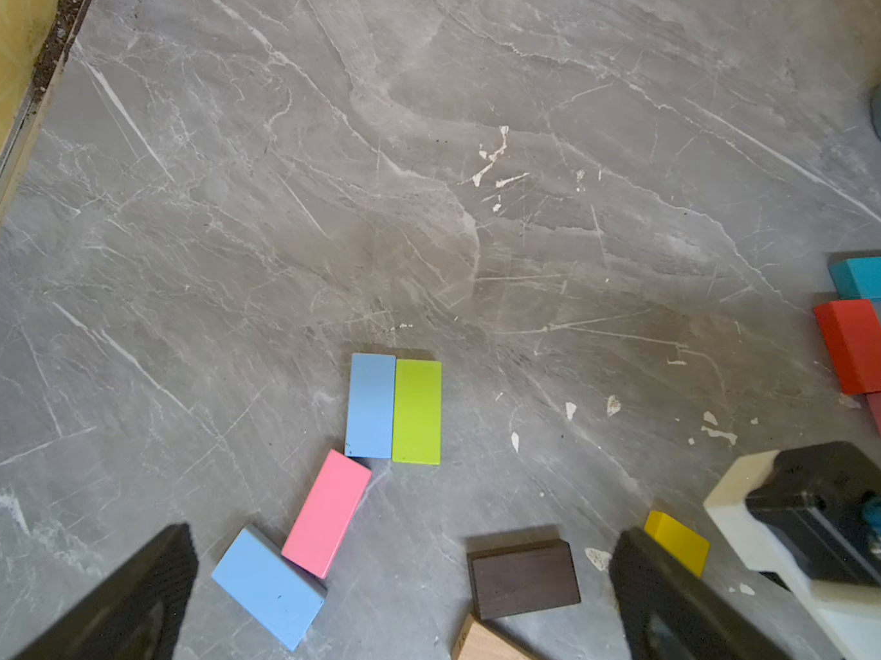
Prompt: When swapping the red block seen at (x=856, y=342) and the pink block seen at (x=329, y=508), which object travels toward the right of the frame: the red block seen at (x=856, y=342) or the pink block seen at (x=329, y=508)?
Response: the pink block

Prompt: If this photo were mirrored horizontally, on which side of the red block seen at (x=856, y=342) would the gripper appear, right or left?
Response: right

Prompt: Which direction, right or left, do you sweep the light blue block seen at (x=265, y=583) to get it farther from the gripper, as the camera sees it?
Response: left

